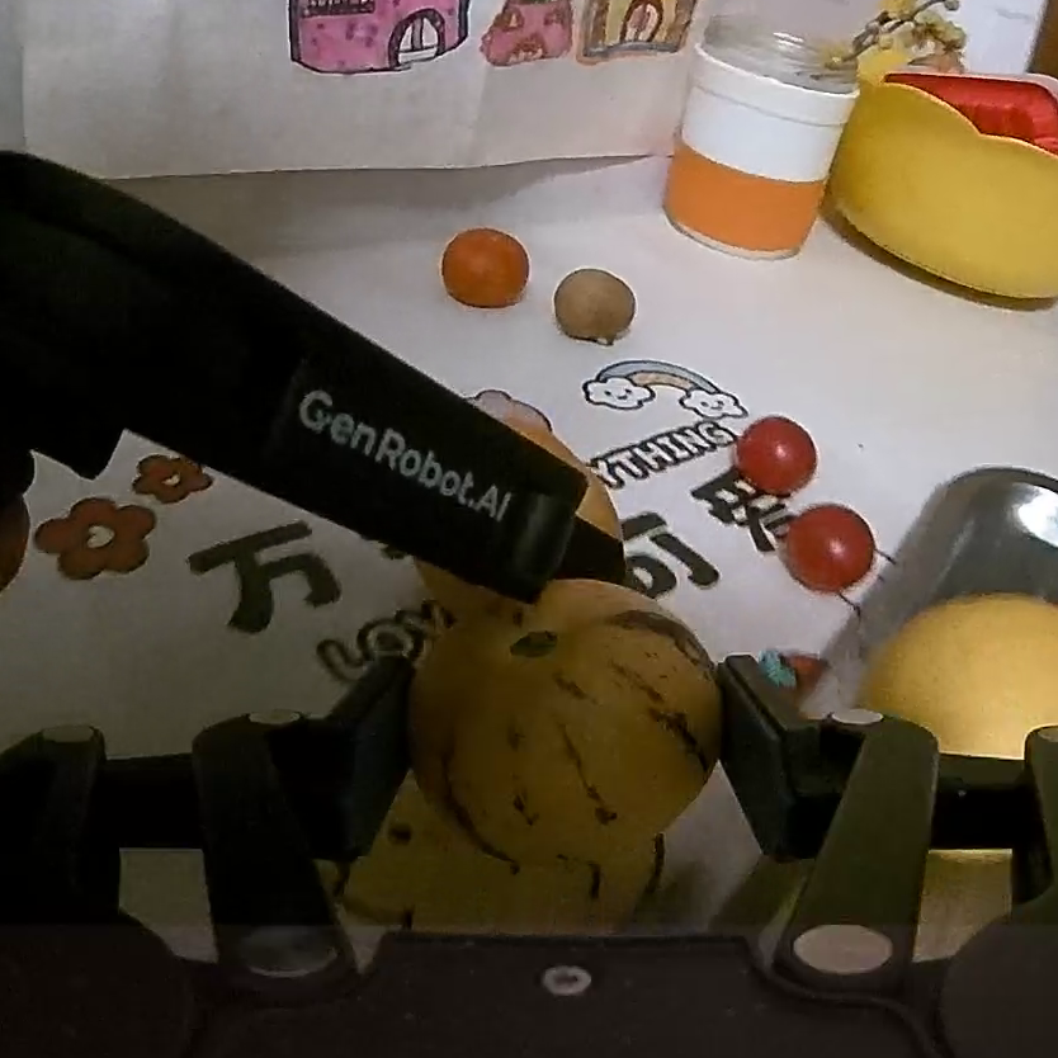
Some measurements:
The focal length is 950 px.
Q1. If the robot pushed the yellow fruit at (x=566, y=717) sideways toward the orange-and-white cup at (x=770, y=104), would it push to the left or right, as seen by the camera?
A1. right

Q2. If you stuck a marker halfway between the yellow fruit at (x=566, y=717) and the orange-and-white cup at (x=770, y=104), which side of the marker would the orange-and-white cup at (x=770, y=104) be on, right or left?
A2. right

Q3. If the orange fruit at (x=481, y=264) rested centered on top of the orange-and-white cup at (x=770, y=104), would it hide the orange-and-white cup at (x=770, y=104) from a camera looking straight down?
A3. no

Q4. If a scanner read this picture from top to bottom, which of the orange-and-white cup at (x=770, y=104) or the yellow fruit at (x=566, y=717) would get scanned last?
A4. the yellow fruit

